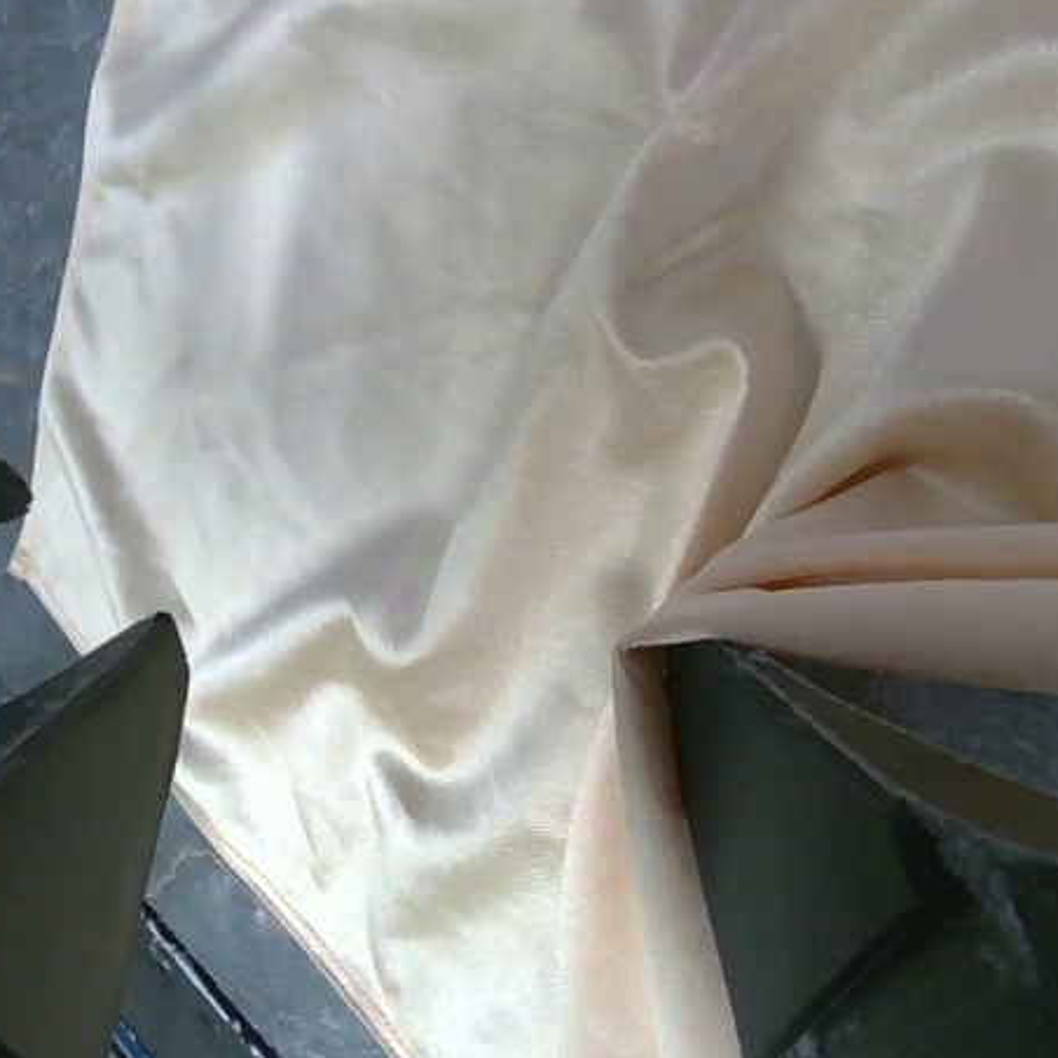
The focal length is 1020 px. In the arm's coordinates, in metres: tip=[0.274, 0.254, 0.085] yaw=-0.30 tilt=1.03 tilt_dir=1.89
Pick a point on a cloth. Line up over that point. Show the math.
Cloth: at (813, 307)
Going straight down, the gripper lands at: (675, 577)
Error right in the picture: about 0.025 m
Error up in the picture: about 0.051 m
Picture right, in the arm's axes = (cos(yaw), sin(yaw)) = (cos(-0.30), sin(-0.30)) = (0.955, -0.296)
Picture up, in the arm's axes = (-sin(yaw), cos(yaw)) = (0.296, 0.955)
Move = error right * picture right + error up * picture up = 0.025 * (0.955, -0.296) + 0.051 * (0.296, 0.955) = (0.039, 0.041) m
Target = tip + move = (0.274, 0.254) + (0.039, 0.041) = (0.313, 0.295) m
Distance to move = sqrt(0.039^2 + 0.041^2) = 0.057 m
Already lined up (within 0.02 m)? 0.057 >= 0.02, so no
